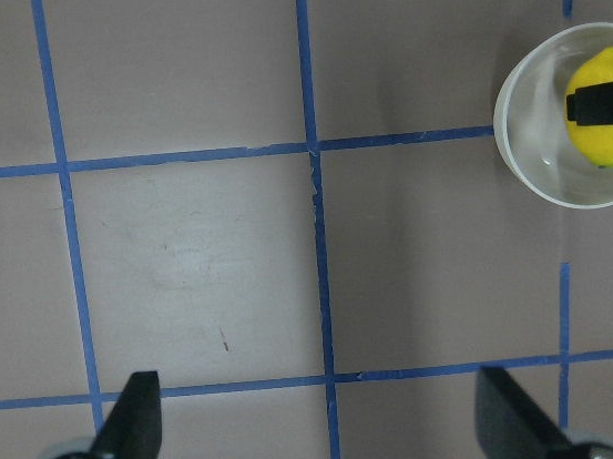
the lemon left-right relation to gripper = right
vertical error from the tool axis to the lemon, wrist view = up: 7.1 centimetres
the lemon distance along gripper axis = 26.6 centimetres
